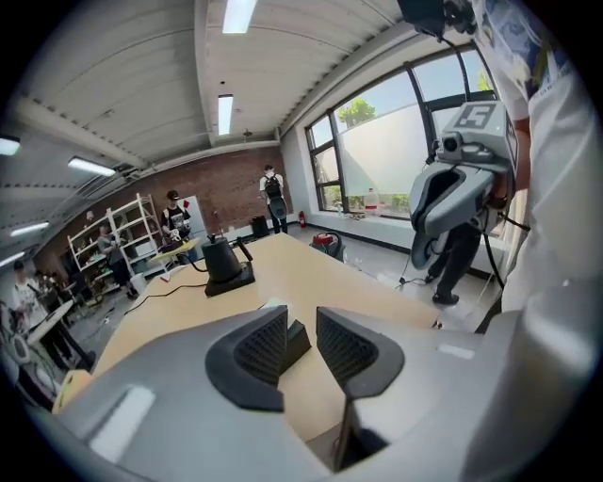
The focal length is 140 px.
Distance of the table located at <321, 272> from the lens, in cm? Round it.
49
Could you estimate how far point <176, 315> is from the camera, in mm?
369
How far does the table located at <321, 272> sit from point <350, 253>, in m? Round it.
1.74
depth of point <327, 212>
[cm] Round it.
339
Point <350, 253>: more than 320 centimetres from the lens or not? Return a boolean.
false
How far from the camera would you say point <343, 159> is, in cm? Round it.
252
